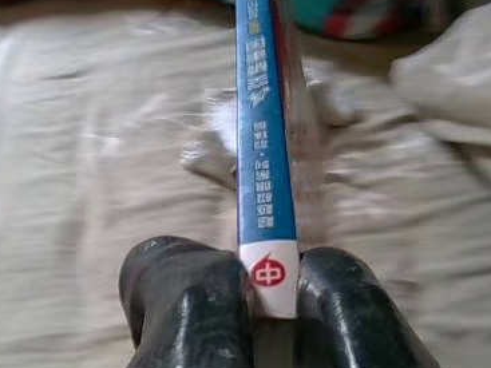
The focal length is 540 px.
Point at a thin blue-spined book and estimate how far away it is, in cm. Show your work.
Location: (258, 110)
Opposite edges: (238, 133), (294, 132)
Span in the image = sqrt((294 - 238)^2 + (133 - 132)^2) = 56 px
Actual span ≈ 1.2 cm
Depth = focal length * actual span / span in the image = 540 * 1.2 / 56 = 11.6 cm
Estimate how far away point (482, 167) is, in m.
0.47
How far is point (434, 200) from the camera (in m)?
0.49
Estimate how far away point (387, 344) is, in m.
0.07
